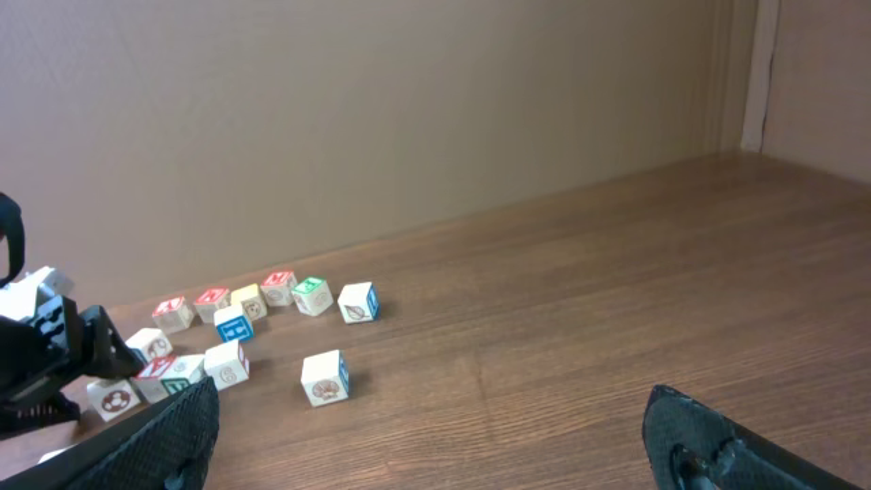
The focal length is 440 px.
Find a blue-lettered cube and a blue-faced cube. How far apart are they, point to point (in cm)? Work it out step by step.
Blue-lettered cube: pixel (324, 379), depth ≈ 34.7 cm
Blue-faced cube: pixel (234, 327), depth ≈ 46.4 cm
Difference across the image ≈ 12.4 cm
Depth difference = 46.4 − 34.7 = 11.7 cm
Distance = √(difference across the image² + depth difference²) = √(12.4² + 11.7²) = 17.0 cm
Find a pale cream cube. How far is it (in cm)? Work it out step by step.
Pixel: (227, 366)
Edges: (219, 346), (234, 384)
Apparent span = √((234 − 219)² + (384 − 346)²) = 41 px
Real span ≈ 3.8 cm
Distance = focal length × real span / apparent span = 440 × 3.8 / 41 = 40.8 cm
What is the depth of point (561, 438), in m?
0.286
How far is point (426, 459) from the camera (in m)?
0.293
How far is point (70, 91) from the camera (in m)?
0.503
